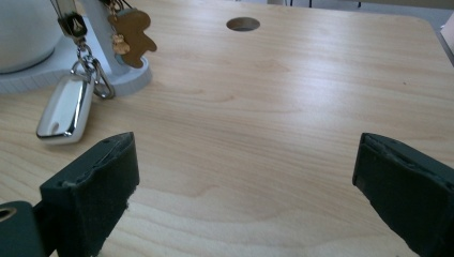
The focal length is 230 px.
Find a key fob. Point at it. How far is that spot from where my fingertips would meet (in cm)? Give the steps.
Where the fingertips would meet: pixel (244, 141), depth ≈ 11.2 cm
Key fob: pixel (60, 129), depth ≈ 18.3 cm
Forward = object depth − fingertip depth = 18.3 − 11.2 = 7.1 cm
Right of the fingertips ≈ -14.0 cm
Down from the fingertips ≈ -0.6 cm
Straight-line distance = √(forward² + right² + down²) = √(7.1² + (-14.0)² + (-0.6)²) = 15.7 cm
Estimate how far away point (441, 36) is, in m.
0.317
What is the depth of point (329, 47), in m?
0.289
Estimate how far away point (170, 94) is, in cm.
23.6
